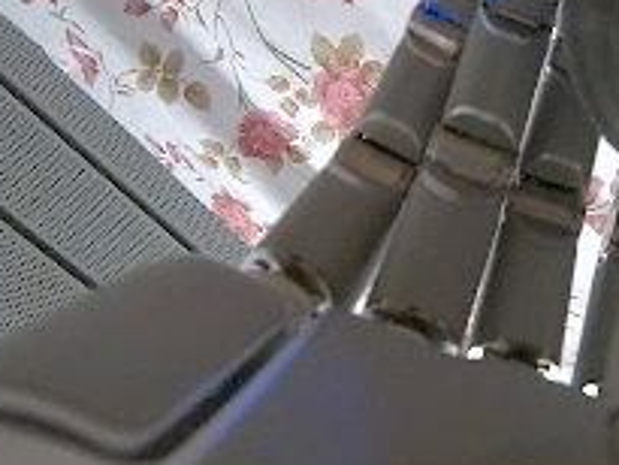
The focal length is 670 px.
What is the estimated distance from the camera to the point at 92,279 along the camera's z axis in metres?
1.452

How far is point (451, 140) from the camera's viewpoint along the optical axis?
0.379ft

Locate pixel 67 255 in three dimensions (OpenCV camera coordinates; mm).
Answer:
(-398, 34, 1442)

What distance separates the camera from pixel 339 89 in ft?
1.960

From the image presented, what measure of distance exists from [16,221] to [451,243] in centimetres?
139.4

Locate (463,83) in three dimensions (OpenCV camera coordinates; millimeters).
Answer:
(27, -25, 117)

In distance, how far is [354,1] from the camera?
0.554 metres

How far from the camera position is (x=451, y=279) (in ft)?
0.356

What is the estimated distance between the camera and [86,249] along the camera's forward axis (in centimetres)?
146.8

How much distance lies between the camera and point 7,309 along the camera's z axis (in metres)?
1.351

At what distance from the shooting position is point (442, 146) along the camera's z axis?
0.116 meters

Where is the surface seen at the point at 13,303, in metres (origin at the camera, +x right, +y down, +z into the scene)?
(-0.451, 0.105, 1.360)

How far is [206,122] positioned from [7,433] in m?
0.631

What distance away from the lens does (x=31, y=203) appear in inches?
56.91

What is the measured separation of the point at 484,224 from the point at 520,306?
0.016 metres
